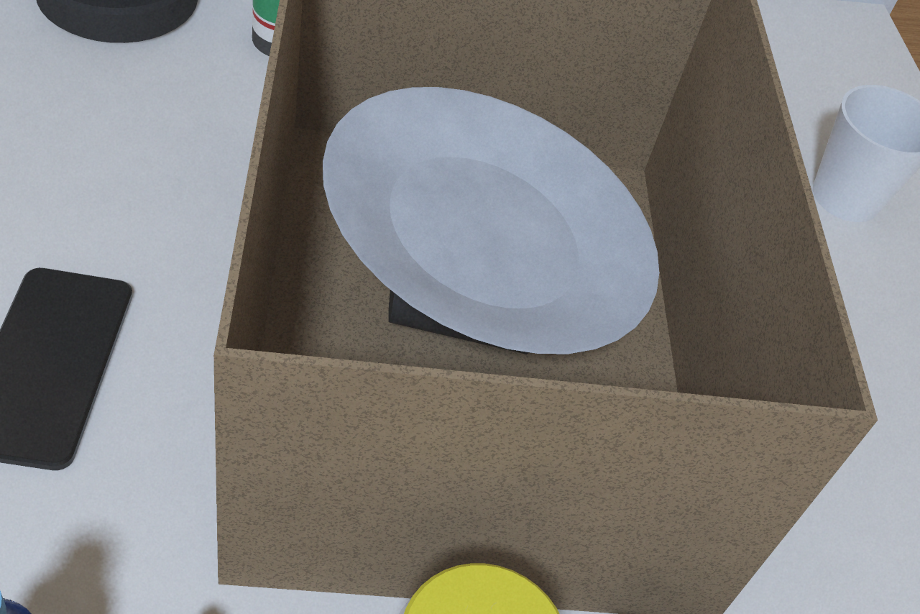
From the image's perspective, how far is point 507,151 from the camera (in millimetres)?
770

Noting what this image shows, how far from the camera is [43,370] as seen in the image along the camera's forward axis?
0.699 meters

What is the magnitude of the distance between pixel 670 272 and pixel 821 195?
0.195 m

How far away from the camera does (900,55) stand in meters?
1.100

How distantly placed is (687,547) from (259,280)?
286mm

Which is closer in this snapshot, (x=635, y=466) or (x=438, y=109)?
(x=635, y=466)

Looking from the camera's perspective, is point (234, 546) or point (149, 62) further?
point (149, 62)

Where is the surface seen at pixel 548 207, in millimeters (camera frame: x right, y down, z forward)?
(61, -68, 755)

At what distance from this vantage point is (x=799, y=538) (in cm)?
71.8

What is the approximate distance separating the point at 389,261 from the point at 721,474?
0.756 feet

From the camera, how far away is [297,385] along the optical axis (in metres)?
0.486

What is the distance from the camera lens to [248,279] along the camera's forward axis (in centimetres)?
55.9

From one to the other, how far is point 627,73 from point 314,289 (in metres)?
0.292

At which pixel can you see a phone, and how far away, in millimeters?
(55, 362), 704 millimeters

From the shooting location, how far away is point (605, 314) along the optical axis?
68.8 cm

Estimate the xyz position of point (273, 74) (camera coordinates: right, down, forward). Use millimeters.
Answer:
(-100, -125, 591)

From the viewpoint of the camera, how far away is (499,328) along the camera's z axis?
25.52 inches

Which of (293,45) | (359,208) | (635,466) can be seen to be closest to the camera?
(635,466)
